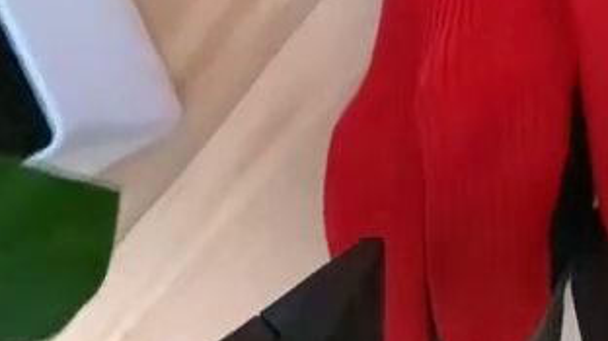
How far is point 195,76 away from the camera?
0.571 ft

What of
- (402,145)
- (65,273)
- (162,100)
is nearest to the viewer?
(65,273)

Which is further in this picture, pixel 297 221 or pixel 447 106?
pixel 297 221

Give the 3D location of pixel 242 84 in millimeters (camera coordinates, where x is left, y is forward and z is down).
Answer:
(15, 171, -22)

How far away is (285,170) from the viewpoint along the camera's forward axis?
6.70 inches

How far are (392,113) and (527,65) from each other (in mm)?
27

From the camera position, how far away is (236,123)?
6.79 inches

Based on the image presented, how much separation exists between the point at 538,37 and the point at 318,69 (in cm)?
7.7

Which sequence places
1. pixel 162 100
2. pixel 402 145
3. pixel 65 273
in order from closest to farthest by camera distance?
pixel 65 273, pixel 402 145, pixel 162 100

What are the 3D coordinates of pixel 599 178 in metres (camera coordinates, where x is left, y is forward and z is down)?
(-0.047, 0.093, 0.001)

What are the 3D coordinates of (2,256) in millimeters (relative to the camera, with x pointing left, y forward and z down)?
(34, 81, 10)

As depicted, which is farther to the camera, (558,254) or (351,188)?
(351,188)

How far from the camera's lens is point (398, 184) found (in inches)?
4.46

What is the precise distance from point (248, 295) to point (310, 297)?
9.5cm

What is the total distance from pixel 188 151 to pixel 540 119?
105mm

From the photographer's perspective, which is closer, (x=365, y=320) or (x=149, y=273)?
(x=365, y=320)

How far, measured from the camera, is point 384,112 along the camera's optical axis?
0.382 ft

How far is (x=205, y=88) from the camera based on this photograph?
0.17 meters

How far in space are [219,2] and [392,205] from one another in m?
0.08

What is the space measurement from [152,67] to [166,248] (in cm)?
4.9

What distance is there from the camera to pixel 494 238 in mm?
100

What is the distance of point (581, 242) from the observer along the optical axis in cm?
9.7

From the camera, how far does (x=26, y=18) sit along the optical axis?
0.11 m
